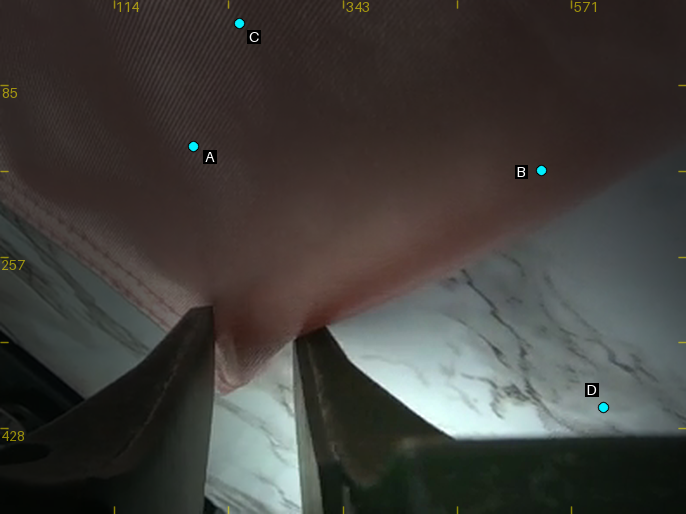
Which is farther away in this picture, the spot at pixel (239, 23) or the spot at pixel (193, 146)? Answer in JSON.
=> {"estimate": "spot at pixel (193, 146)"}
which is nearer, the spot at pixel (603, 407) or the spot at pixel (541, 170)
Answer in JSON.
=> {"estimate": "spot at pixel (541, 170)"}
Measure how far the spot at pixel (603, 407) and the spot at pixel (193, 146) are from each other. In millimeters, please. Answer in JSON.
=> {"estimate_mm": 92}
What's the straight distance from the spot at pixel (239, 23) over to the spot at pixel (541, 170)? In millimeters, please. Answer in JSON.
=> {"estimate_mm": 47}
